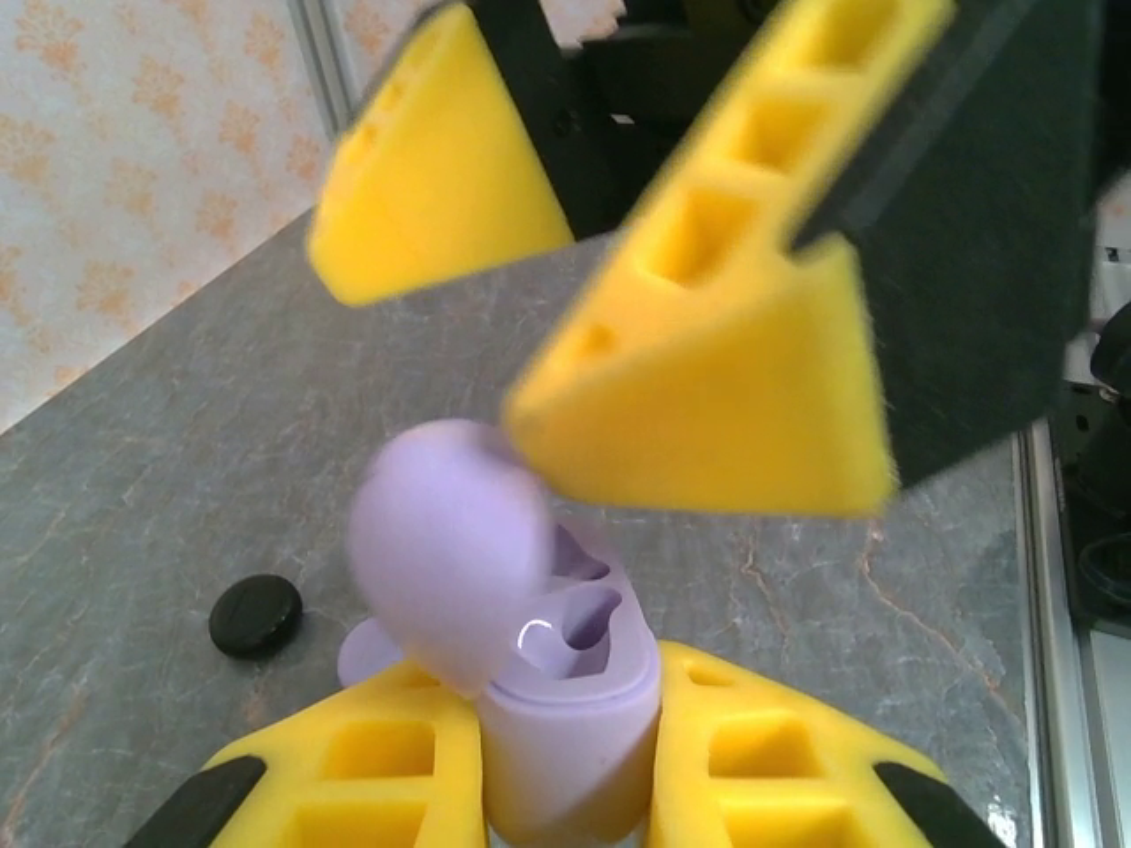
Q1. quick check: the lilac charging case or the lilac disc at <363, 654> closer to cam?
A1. lilac charging case

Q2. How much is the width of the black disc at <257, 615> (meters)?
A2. 0.050

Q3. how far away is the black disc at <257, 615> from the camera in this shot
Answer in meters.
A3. 0.377

